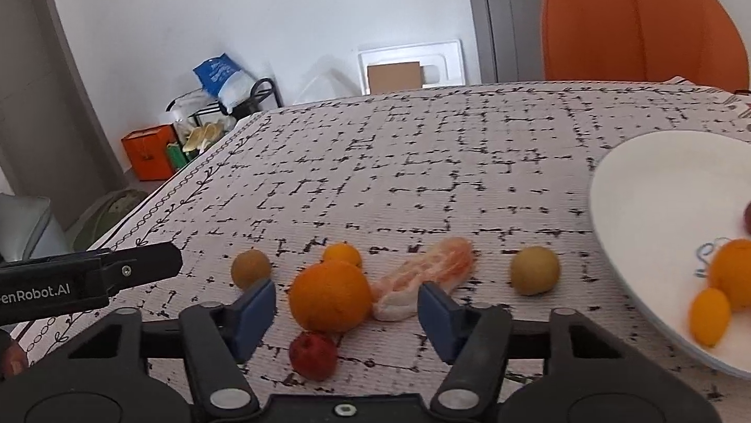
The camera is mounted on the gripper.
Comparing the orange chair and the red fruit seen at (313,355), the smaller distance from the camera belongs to the red fruit.
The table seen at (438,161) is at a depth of 12.3 inches.
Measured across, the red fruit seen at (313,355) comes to 0.9 inches.
